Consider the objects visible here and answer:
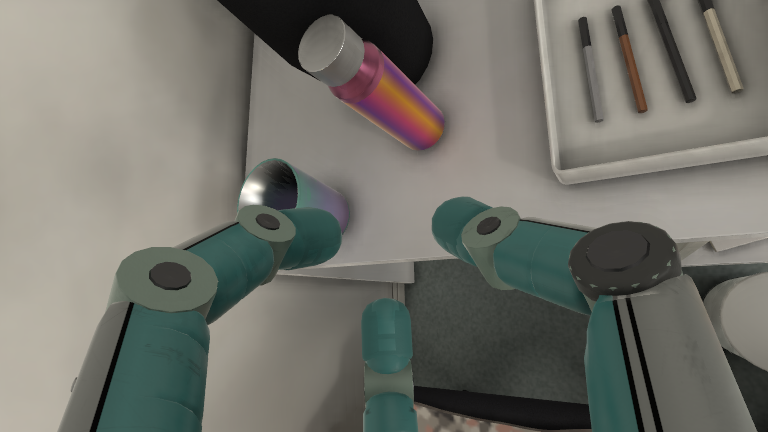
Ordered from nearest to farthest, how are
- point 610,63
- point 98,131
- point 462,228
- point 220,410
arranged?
point 462,228 → point 610,63 → point 98,131 → point 220,410

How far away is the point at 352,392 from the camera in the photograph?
104.8 centimetres

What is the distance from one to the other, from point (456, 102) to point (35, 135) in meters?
0.580

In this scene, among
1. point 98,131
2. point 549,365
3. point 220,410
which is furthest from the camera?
point 549,365

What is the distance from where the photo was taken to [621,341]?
6.0 cm

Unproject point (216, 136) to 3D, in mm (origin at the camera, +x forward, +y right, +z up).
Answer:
(778, -330, 157)

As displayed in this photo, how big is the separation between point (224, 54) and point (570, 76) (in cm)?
67.0

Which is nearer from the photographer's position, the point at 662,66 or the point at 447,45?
the point at 662,66

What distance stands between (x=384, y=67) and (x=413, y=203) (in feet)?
0.702

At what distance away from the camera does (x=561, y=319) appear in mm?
1076

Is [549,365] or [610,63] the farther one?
[549,365]

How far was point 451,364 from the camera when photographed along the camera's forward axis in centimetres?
121.1

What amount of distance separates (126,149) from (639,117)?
0.724 metres

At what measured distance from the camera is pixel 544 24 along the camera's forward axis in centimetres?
52.2

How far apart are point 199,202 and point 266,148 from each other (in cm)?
16.2

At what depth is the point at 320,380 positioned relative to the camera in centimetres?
94.8

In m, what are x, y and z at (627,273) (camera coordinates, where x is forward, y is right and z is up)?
(0.069, 0.042, -0.010)

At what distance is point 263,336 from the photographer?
818 mm

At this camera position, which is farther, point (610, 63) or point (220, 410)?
point (220, 410)

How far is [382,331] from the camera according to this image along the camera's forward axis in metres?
0.136

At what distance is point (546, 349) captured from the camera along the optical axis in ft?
3.551

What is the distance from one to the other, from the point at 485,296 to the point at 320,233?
1.150 m

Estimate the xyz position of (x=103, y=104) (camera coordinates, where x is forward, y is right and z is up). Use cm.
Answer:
(60.8, -43.2, 17.2)
